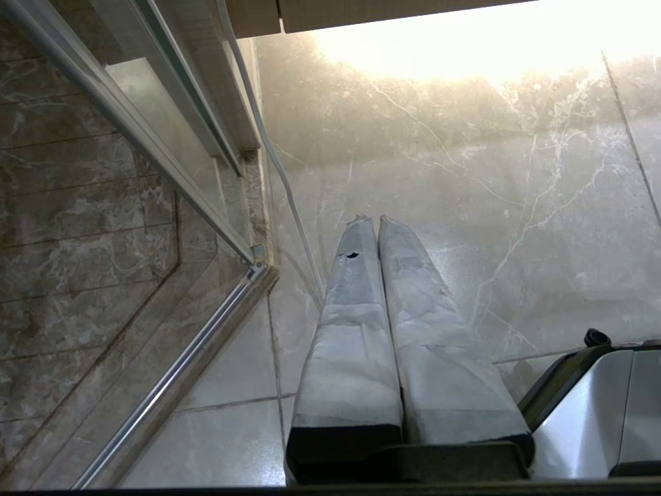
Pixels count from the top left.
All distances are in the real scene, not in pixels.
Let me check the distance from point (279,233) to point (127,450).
~29.0 cm.
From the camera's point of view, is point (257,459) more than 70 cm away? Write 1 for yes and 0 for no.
0
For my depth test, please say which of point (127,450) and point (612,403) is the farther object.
Point (127,450).
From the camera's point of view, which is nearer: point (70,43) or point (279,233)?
Point (70,43).
